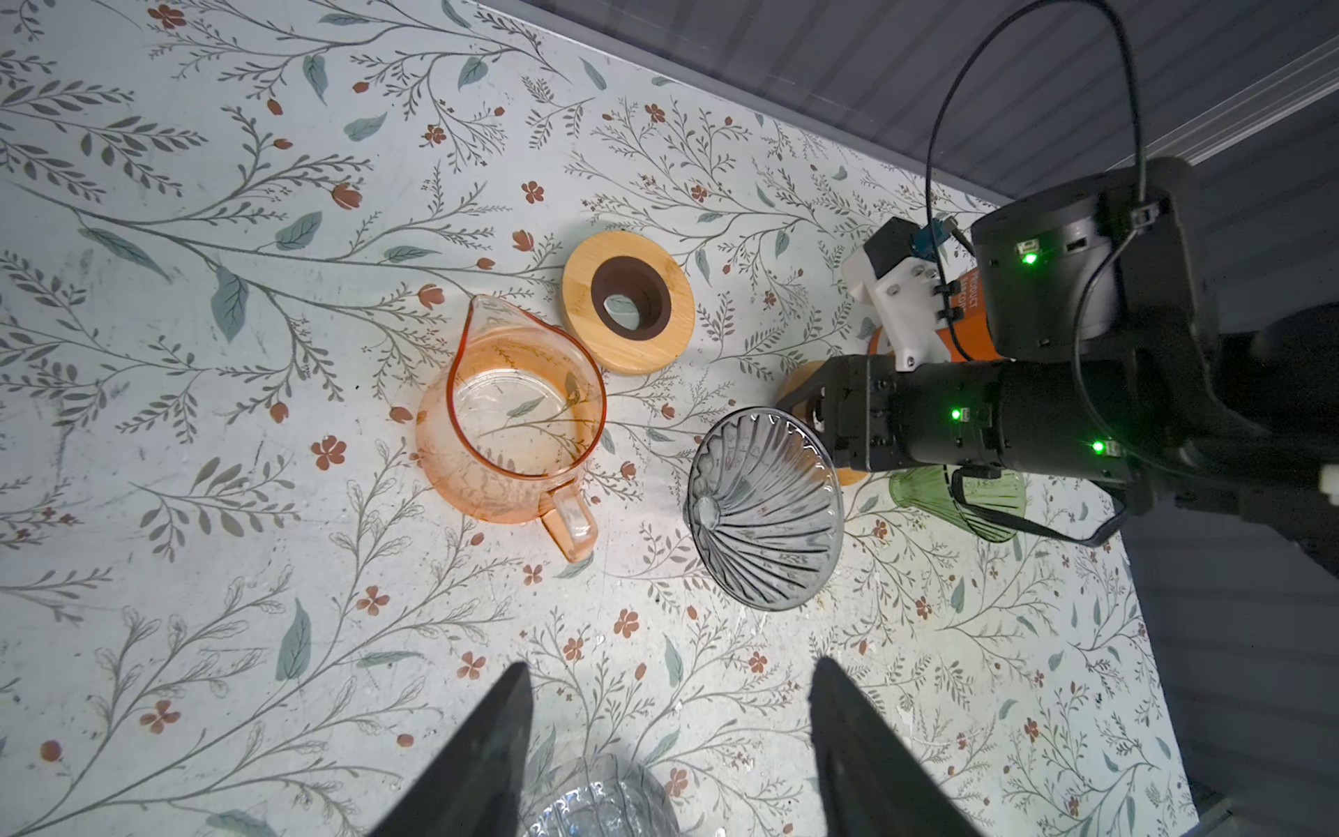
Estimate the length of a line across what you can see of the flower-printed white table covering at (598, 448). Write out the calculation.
Physical span: about 49.3 cm
Edges: (598, 53), (598, 754)
Span in pixels = 754 - 53 = 701 px
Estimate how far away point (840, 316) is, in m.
0.46
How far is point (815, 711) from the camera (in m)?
0.09
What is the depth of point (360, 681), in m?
0.24
